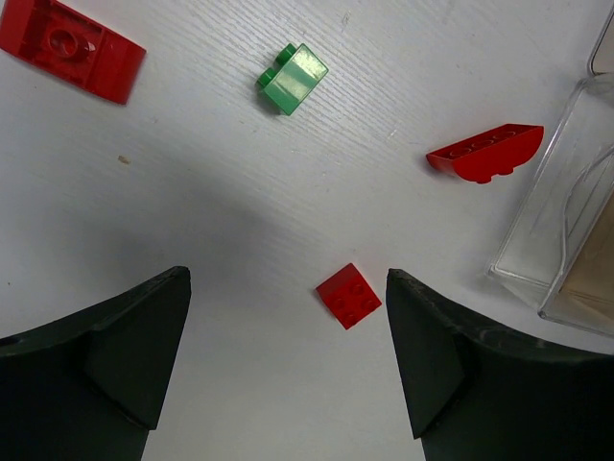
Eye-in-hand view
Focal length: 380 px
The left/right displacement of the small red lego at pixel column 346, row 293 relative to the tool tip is 4 centimeters right.
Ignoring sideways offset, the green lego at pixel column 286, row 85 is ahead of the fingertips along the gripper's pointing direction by 10 centimeters.
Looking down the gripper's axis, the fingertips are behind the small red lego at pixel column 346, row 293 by 5 centimeters.
